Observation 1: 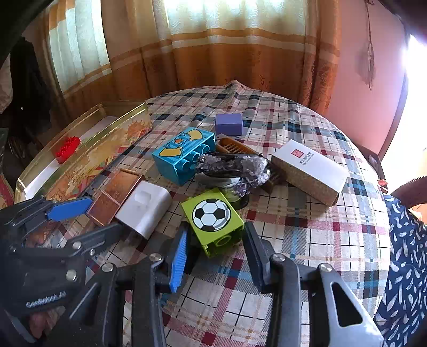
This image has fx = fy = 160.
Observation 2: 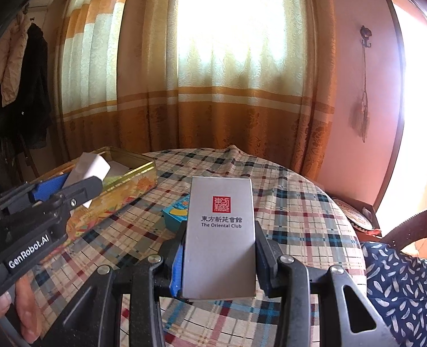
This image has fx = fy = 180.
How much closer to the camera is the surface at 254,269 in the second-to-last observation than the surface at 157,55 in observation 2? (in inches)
23in.
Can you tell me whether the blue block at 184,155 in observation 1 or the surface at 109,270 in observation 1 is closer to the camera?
The surface at 109,270 in observation 1.
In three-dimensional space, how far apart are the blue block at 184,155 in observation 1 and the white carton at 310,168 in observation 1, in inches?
About 5in.
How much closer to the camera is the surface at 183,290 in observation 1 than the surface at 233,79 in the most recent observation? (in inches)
21in.
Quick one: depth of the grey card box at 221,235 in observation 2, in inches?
About 4in.
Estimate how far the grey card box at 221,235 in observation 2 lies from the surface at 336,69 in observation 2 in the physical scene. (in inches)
About 26in.
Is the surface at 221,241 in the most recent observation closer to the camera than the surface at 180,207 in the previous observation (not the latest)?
Yes.
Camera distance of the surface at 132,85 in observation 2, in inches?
About 26in.
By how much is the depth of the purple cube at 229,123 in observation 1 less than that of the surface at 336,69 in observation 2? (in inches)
8in.
